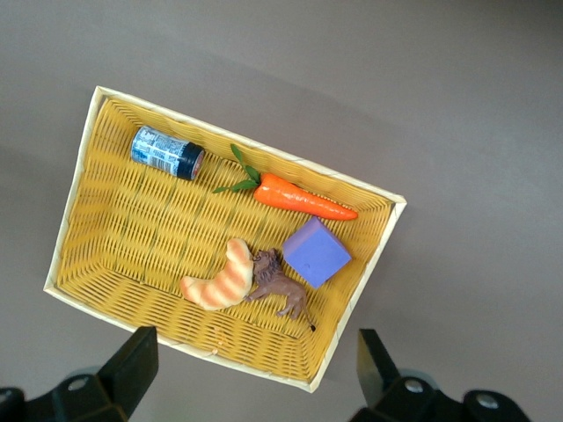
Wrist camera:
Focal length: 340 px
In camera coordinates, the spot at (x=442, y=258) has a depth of 0.494 m.
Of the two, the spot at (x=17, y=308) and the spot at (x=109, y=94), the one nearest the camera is the spot at (x=109, y=94).
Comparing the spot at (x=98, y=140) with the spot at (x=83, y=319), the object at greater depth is the spot at (x=83, y=319).
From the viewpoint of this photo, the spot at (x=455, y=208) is 0.481 m away.
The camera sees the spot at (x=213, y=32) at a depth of 0.441 m.
